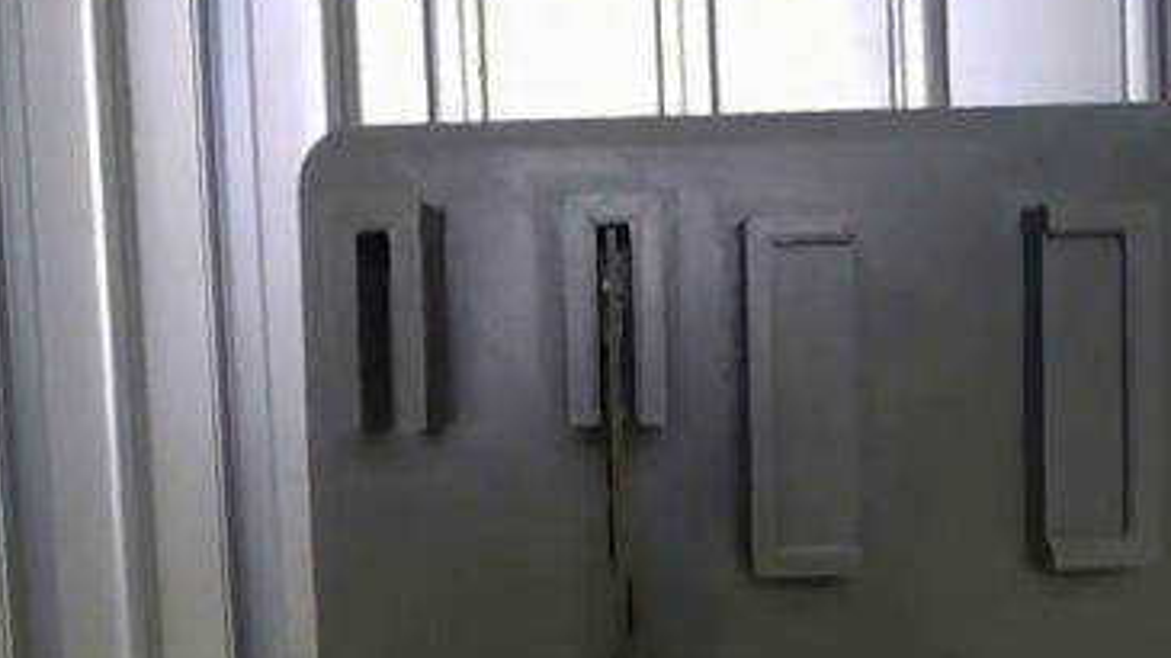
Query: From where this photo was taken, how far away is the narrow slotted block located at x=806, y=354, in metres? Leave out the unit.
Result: 0.202
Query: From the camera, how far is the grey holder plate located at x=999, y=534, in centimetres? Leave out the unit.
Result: 21.0
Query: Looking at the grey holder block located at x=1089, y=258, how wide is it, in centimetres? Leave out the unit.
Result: 2.0
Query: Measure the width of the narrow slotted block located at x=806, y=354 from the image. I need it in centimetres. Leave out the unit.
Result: 1.8
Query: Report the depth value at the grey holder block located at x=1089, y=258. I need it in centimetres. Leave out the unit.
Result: 20.1
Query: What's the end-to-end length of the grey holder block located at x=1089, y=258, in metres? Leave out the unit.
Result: 0.058
